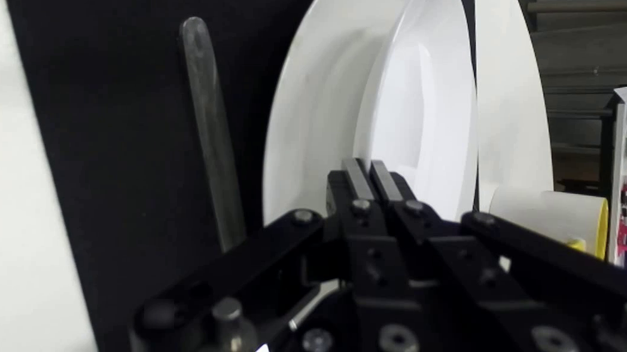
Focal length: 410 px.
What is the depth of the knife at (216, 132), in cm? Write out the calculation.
Real span: about 1.3 cm
Endpoints: (198, 136), (228, 130)
Span in the image = sqrt((228 - 198)^2 + (136 - 130)^2) = 31 px
Depth = focal length * real span / span in the image = 410 * 1.3 / 31 = 17.2 cm
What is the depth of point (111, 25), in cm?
14.1
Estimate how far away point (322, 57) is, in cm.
19.6
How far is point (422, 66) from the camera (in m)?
0.267
